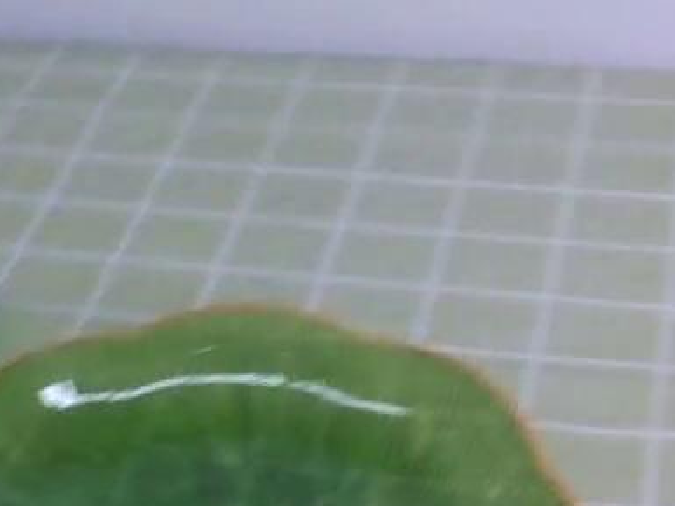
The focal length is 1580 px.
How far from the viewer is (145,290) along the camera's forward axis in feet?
2.32

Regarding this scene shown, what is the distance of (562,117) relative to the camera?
809mm

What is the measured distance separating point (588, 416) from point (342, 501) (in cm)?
10.8

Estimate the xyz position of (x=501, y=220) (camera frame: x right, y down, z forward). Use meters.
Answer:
(0.073, -0.014, 0.741)

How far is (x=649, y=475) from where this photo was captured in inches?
23.79

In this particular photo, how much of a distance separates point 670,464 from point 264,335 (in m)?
0.16

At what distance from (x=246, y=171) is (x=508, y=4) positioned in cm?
16.4

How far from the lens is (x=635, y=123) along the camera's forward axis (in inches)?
31.50

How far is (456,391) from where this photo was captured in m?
0.59

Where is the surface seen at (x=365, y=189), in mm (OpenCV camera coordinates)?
(13, -30, 764)

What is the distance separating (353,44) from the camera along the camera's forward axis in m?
0.86

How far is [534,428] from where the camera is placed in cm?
62.7

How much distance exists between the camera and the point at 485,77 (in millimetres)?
841

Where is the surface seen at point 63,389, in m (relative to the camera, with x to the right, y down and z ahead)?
(-0.103, 0.052, 0.593)

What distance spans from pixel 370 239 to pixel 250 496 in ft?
0.57

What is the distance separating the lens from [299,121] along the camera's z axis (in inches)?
32.16

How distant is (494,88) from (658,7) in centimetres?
8.6

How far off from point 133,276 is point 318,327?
13.5cm
